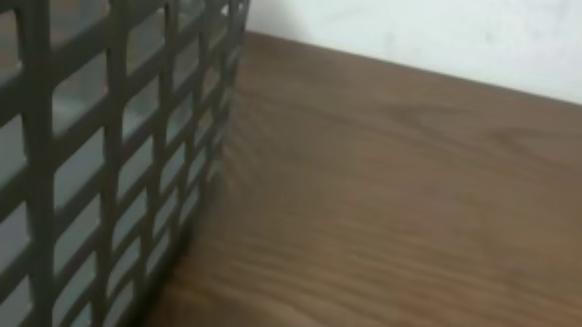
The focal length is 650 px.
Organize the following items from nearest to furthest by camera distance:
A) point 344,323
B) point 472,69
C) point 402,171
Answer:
point 344,323 < point 402,171 < point 472,69

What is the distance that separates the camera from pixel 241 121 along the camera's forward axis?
49.1 centimetres

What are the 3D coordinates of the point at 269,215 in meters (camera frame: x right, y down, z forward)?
(-0.011, 0.032, 0.400)

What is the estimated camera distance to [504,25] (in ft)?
1.875

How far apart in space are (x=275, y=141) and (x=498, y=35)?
24.6cm

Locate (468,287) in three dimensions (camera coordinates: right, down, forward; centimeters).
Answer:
(10.2, 7.1, 36.2)

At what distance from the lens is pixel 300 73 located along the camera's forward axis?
573mm

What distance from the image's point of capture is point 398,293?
1.156ft

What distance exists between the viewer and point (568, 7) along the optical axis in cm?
54.7

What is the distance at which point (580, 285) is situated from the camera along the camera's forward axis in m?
0.373

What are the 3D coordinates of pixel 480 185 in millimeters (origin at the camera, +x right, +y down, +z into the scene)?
(135, 16, 452)

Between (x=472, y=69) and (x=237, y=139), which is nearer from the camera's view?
(x=237, y=139)

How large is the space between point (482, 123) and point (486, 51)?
9.1cm

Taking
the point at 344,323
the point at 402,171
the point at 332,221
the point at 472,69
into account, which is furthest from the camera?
the point at 472,69

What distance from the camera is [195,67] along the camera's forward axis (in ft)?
0.777

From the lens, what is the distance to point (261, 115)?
0.503m

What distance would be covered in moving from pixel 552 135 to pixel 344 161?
194 mm

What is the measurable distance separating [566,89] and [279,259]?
1.188ft

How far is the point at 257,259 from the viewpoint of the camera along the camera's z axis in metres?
0.366

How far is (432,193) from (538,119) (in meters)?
0.174

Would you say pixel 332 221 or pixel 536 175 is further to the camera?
pixel 536 175

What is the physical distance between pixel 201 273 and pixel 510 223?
20.4 cm

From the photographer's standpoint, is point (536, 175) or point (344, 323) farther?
point (536, 175)
